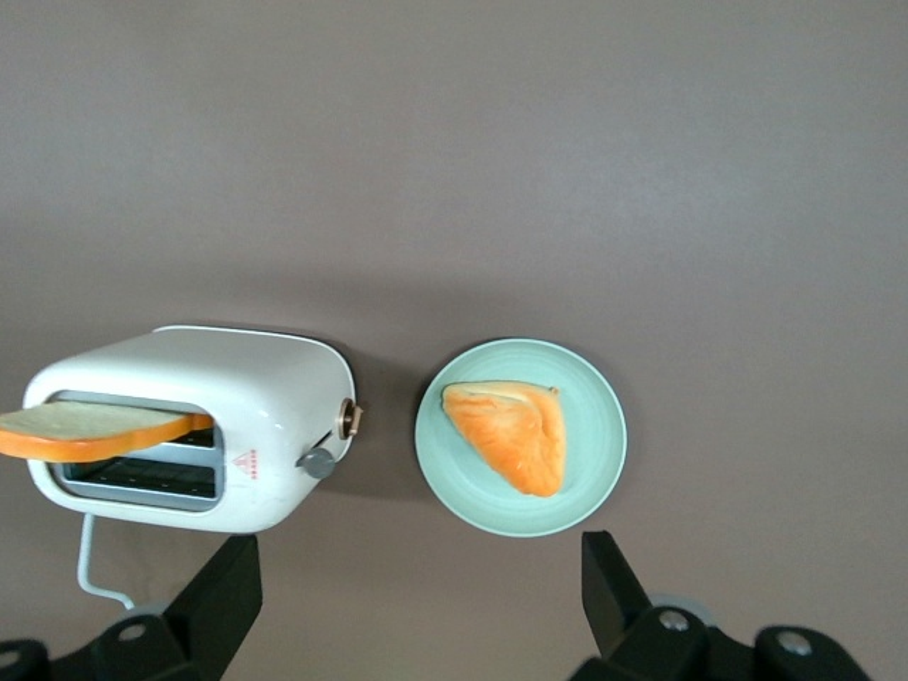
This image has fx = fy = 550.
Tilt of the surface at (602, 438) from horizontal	9°
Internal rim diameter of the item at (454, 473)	19.0 centimetres
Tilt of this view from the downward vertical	13°
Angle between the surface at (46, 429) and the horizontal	87°
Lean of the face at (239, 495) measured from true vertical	88°
